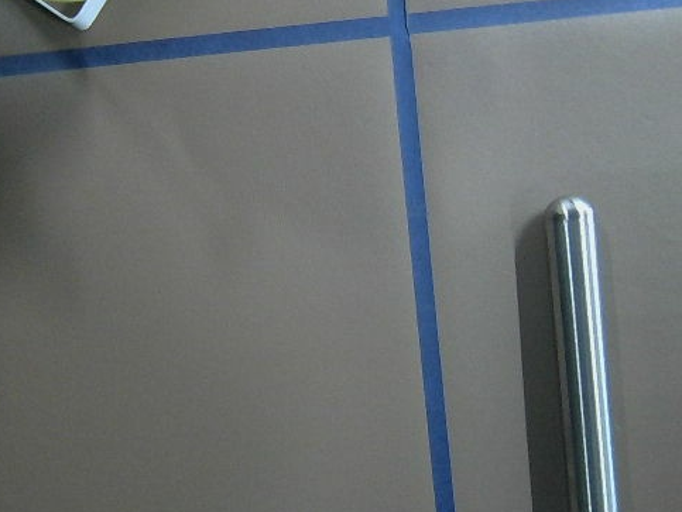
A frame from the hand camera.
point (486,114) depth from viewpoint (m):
0.329
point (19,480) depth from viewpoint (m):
0.332
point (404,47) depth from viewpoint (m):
0.328
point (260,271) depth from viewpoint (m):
0.330
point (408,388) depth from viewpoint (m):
0.333
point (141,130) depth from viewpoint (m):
0.328
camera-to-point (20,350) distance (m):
0.330
